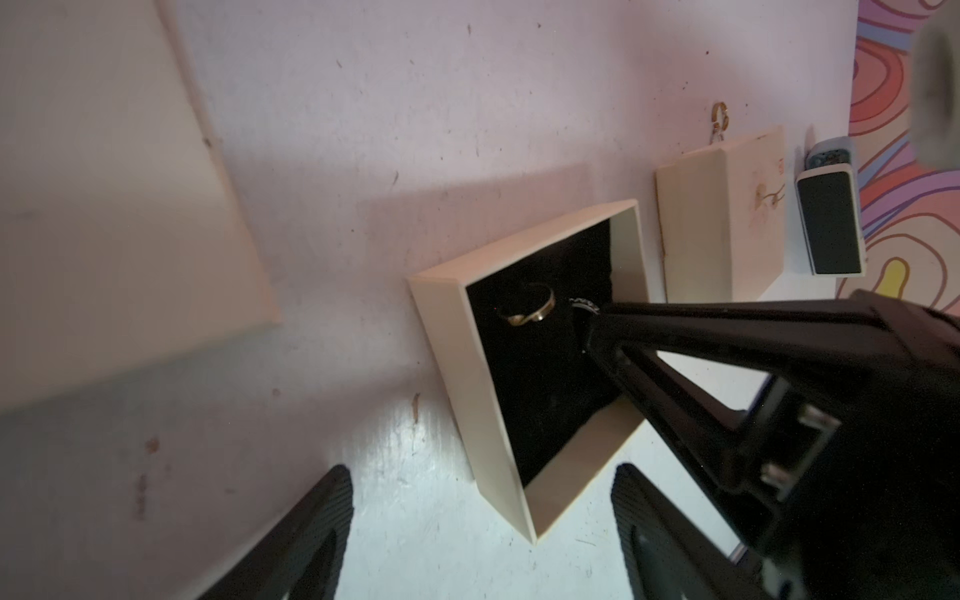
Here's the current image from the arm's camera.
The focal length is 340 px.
Operator: Relative to the flower drawing at 763,196, tell me if the lift-off lid box at 451,333 is right or left in the image.
Robot: left
Operator: If the robot picked up the flower drawing at 763,196, would it need to carry it left or right to reach the flat cream lid at 103,208?
Robot: left
Operator: The flat cream lid at 103,208 is the goal: which vertical direction on screen gets the lift-off lid box at 451,333 there?
Robot: up
Operator: The flat cream lid at 103,208 stays put while the lift-off lid box at 451,333 is moved to it. Is that move closer to the camera or farther from the camera?
Robot: closer
Operator: With the flat cream lid at 103,208 as the destination, does the flower drawing at 763,196 travel closer to the camera or farther from the camera?
Robot: closer
Operator: Moving the flower drawing at 763,196 toward the lift-off lid box at 451,333: up or down, as seen in the picture?
Robot: down
